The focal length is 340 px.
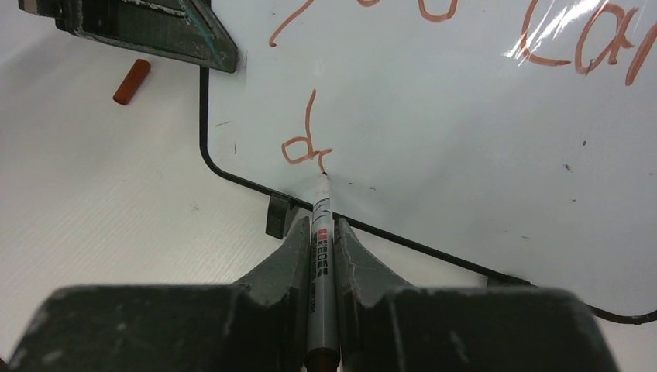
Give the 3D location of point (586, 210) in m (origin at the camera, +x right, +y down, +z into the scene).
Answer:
(0.145, 0.013, 0.185)

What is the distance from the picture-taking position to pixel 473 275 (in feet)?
0.767

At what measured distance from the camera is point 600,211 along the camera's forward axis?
0.603ft

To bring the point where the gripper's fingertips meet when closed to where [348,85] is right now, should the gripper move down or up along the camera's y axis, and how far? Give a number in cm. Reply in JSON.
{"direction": "up", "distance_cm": 7.3}

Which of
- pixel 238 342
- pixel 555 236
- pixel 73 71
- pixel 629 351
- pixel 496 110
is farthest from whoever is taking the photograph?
pixel 73 71

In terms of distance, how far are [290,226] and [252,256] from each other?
33 mm

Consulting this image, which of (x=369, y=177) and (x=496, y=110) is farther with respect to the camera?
(x=369, y=177)

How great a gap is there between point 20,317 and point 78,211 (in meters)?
0.074

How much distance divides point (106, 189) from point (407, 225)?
0.727 ft

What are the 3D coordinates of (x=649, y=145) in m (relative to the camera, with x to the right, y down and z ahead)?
(0.158, -0.020, 0.162)

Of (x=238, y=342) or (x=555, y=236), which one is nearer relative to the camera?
(x=238, y=342)

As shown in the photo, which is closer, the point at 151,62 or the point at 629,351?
the point at 629,351

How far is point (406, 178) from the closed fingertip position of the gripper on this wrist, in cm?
7.6

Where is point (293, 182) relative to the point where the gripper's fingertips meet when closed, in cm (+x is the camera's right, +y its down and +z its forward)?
(-2.1, -2.0, 7.4)

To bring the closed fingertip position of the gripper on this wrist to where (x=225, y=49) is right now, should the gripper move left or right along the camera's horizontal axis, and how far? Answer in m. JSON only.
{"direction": "left", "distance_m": 0.053}

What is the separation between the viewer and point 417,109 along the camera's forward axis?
181 mm

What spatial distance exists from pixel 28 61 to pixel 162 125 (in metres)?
0.140

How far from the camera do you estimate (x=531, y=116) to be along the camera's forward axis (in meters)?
0.169

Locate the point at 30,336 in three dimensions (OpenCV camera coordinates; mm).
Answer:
(-28, 14, 31)

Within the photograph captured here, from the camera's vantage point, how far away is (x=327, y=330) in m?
0.085

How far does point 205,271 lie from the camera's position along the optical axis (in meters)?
0.230

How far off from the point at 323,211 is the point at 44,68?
0.976ft

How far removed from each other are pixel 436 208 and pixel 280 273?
0.145m

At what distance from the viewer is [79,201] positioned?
24.5 centimetres

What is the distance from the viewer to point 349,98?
18.7 cm

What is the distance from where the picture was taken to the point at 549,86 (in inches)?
6.31

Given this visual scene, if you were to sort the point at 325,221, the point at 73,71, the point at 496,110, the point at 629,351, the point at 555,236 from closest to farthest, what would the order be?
1. the point at 325,221
2. the point at 496,110
3. the point at 555,236
4. the point at 629,351
5. the point at 73,71
